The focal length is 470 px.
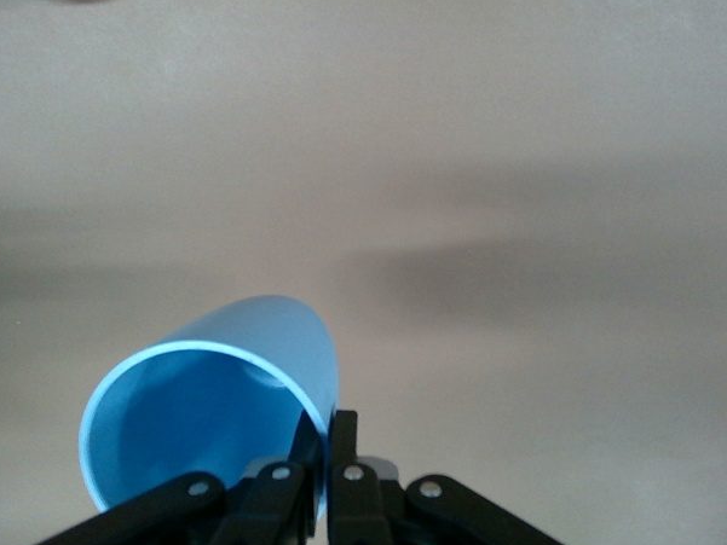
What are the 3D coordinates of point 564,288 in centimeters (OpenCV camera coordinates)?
(18.2, 1.4, 42.4)

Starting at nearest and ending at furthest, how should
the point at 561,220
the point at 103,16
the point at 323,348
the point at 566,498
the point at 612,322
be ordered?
the point at 323,348, the point at 103,16, the point at 561,220, the point at 612,322, the point at 566,498

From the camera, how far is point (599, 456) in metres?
0.497

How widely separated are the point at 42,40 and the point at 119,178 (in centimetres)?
11.0

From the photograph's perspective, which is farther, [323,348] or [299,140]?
[299,140]

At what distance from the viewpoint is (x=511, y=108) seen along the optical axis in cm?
36.7

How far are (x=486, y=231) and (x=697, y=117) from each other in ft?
0.612

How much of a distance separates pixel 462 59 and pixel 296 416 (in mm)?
286

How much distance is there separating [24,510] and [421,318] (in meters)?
0.492

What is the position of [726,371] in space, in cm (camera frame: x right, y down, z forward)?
(35.8, 9.8, 45.8)

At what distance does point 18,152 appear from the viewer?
1.233ft

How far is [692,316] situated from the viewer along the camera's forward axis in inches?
17.15

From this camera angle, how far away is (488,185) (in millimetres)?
389

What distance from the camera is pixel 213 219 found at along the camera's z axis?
1.305 feet

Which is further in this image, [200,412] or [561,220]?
[561,220]

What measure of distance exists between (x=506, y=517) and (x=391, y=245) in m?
0.317

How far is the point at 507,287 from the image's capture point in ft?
1.388

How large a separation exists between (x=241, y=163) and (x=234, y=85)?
60 millimetres

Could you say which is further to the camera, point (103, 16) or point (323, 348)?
point (103, 16)

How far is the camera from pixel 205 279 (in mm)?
418

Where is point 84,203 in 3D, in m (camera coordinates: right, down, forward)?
(-0.236, -0.058, 0.392)

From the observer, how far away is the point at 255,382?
9.24 inches

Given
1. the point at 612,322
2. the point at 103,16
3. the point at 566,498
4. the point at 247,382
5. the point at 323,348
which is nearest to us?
the point at 323,348
